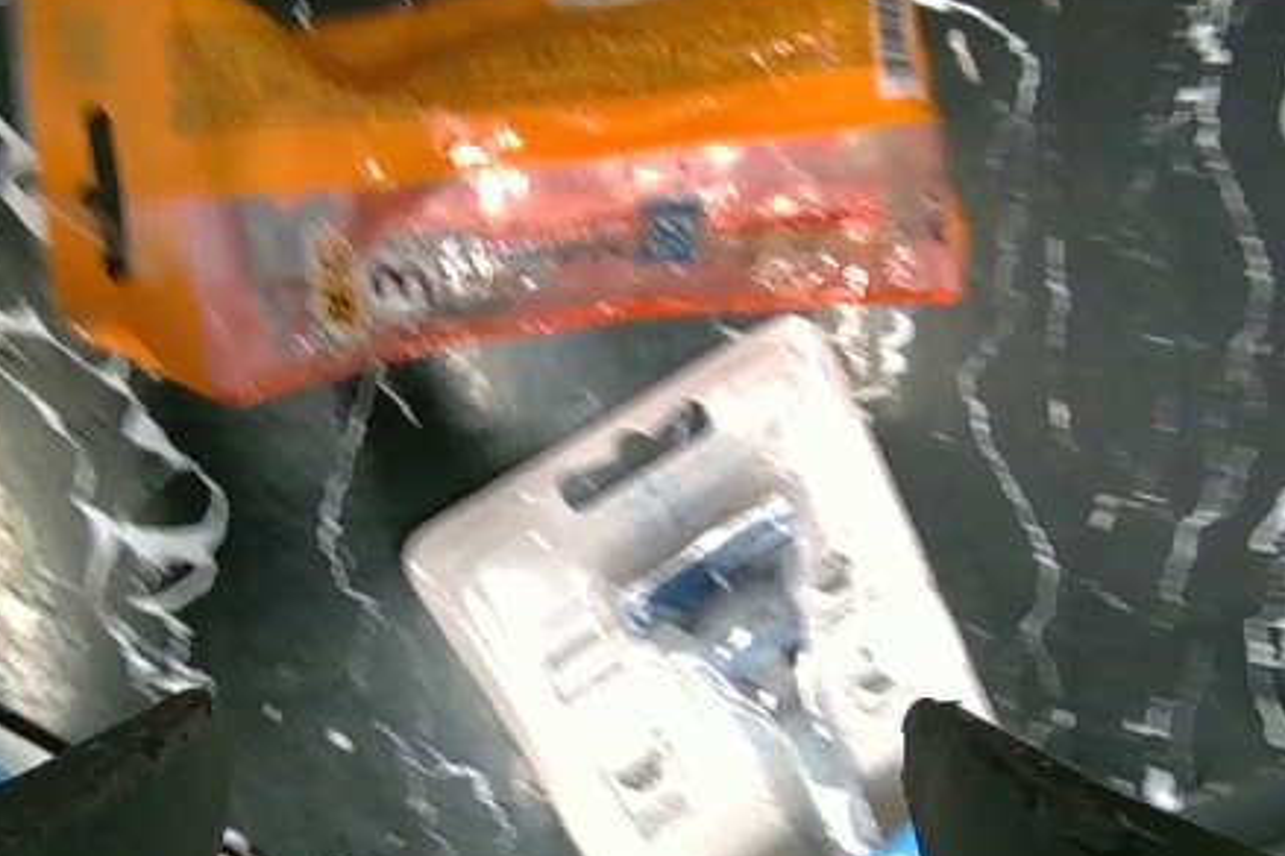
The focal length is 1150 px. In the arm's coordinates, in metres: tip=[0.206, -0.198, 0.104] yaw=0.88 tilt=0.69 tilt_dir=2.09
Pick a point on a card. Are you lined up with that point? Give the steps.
Card: pixel (720, 713)
Going straight down, the gripper lands at: (456, 572)
Gap right in the image ≈ 0.060 m
Gap up in the image ≈ -0.036 m
Image right, in the arm's axes = (cos(yaw), sin(yaw)) = (cos(0.88), sin(0.88)) = (0.637, 0.771)
Image up, in the arm's axes = (-sin(yaw), cos(yaw)) = (-0.771, 0.637)
Move = gap right × image right + gap up × image up = 0.060 × (0.637, 0.771) + (-0.036) × (-0.771, 0.637) = (0.066, 0.023) m
New position = tip + move = (0.206, -0.198) + (0.066, 0.023) = (0.272, -0.175) m
Length of the move = √(0.066² + 0.023²) = 0.070 m
Lined up (within 0.02 m)? 0.070 ≥ 0.02, so no
